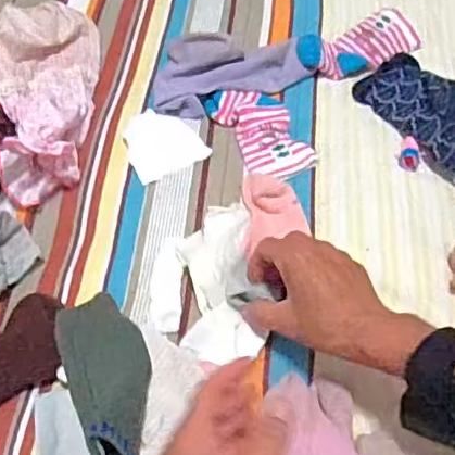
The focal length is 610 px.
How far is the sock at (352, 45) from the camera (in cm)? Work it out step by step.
Edge pixels: (302, 65), (414, 27)
Physical span ≈ 13.1 cm
Span in the image = sqrt((414 - 302)^2 + (65 - 27)^2) = 118 px
Depth = focal length * physical span / span in the image = 610 * 13.1 / 118 = 67.7 cm
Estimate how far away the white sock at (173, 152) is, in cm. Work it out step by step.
Edge pixels: (128, 162), (197, 131)
Physical span ≈ 7.5 cm
Span in the image = sqrt((197 - 128)^2 + (162 - 131)^2) = 76 px
Depth = focal length * physical span / span in the image = 610 * 7.5 / 76 = 60.2 cm
